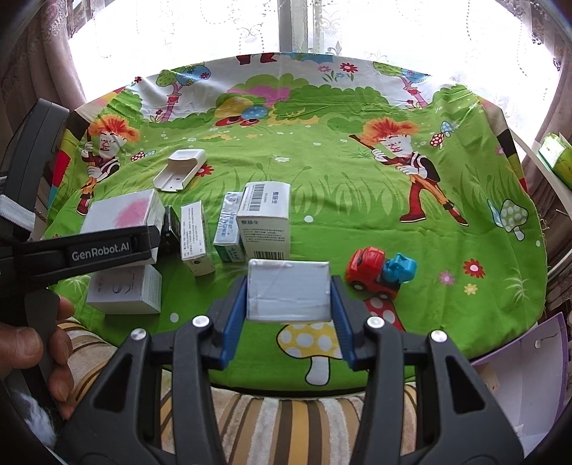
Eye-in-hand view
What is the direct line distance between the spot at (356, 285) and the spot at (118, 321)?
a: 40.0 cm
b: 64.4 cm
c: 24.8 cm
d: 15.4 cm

c: 24.8 cm

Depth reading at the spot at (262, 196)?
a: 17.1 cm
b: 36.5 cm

a: 17.1 cm

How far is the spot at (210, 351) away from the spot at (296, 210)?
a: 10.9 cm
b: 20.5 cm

b: 20.5 cm

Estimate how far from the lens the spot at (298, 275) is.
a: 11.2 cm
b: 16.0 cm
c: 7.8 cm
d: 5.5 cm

a: 11.2 cm

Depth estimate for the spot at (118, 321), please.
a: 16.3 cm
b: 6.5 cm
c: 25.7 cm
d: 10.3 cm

a: 16.3 cm

